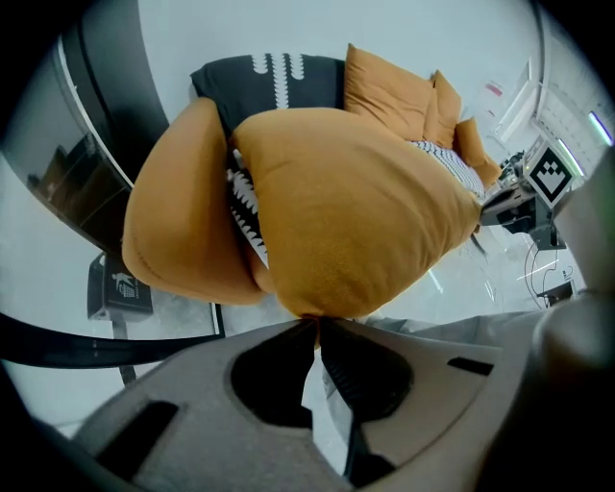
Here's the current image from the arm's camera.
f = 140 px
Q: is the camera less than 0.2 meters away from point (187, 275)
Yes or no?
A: yes
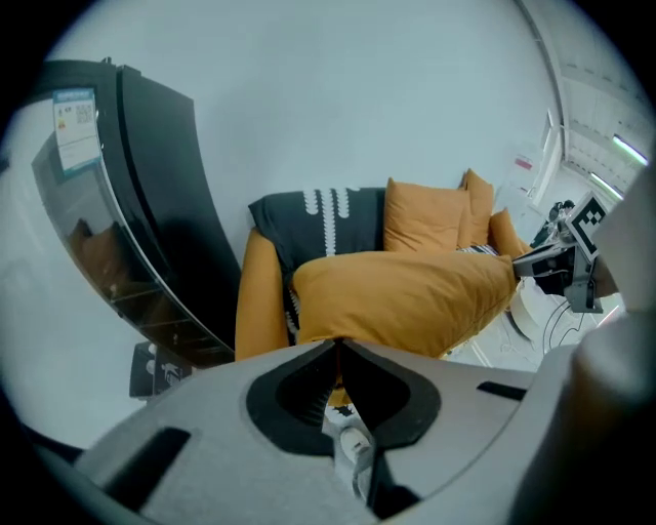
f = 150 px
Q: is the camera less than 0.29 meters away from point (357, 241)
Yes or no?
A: no
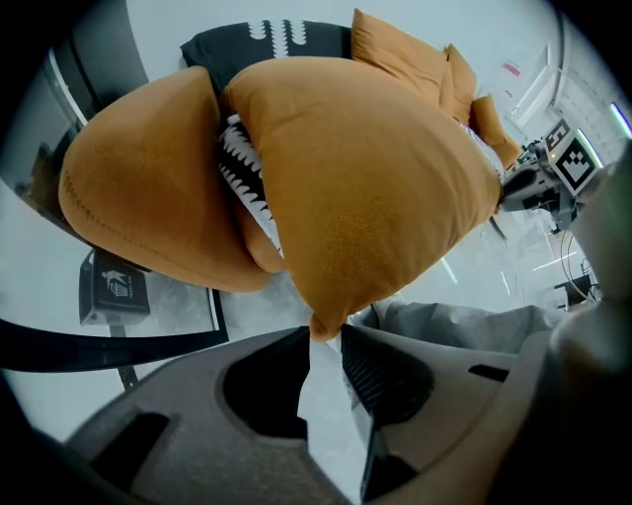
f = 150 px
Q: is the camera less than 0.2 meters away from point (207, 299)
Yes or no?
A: no
